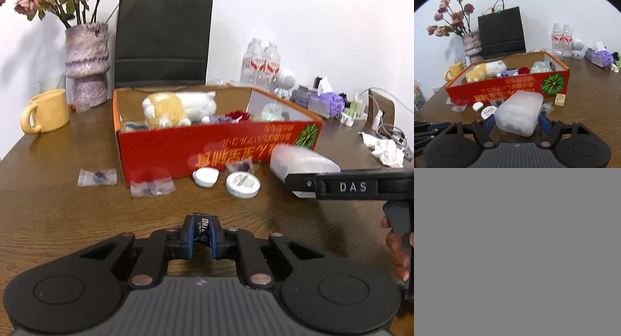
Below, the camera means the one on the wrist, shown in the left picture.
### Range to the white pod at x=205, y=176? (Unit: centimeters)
Somewhere near 24.0 cm.

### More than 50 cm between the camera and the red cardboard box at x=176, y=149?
No

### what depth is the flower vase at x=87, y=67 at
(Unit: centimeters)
Roughly 41.1 cm from the viewpoint.

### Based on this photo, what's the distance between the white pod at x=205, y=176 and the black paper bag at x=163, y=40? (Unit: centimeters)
Around 42.2 cm.

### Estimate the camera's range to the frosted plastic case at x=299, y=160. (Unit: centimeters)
It's about 21.1 cm away.

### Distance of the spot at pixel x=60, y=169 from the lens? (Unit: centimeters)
24.2 cm or so.

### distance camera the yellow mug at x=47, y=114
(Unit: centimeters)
That's 32.5 cm.

